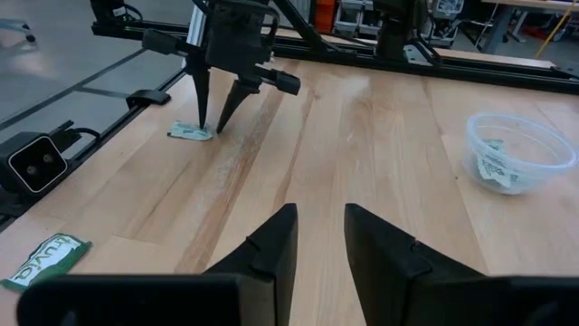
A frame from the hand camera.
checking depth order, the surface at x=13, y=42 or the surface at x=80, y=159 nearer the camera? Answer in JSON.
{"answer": "surface at x=80, y=159"}

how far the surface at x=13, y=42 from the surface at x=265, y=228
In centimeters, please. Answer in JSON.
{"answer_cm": 372.1}

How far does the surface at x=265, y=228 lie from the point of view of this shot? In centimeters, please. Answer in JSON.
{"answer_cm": 8.2}

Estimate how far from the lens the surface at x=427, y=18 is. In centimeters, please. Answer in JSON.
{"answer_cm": 53.4}

